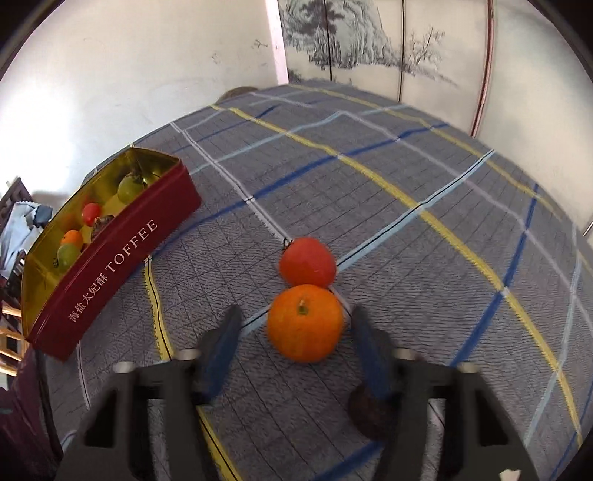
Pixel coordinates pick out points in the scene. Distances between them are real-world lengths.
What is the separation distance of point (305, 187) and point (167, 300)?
0.15 metres

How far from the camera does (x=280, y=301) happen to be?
109 millimetres

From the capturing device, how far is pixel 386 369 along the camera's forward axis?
0.07 m

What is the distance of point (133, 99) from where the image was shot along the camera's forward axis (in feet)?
3.22

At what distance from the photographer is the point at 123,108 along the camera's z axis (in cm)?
97.5

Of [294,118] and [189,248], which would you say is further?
[294,118]

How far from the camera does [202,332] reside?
0.429ft

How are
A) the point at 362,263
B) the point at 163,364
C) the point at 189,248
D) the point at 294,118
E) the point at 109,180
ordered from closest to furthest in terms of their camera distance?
the point at 163,364, the point at 362,263, the point at 189,248, the point at 109,180, the point at 294,118

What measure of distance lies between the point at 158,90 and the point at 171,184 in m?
1.58

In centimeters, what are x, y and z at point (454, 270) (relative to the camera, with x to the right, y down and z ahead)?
(11.9, 1.4, 13.9)

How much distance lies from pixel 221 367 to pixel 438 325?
0.13 metres

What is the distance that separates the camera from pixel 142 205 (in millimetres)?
152

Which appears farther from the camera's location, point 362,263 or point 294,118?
point 294,118

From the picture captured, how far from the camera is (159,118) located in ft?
3.93

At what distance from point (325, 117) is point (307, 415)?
1.232ft

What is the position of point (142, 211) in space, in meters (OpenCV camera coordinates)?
(-0.124, -0.033, 0.154)

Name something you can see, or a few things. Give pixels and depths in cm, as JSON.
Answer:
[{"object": "tin", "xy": [111, 259], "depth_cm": 14.2}, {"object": "red tomato", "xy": [308, 262], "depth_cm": 12.8}, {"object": "orange", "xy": [305, 321], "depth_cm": 10.0}]

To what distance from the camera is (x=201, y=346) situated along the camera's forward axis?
7.9cm
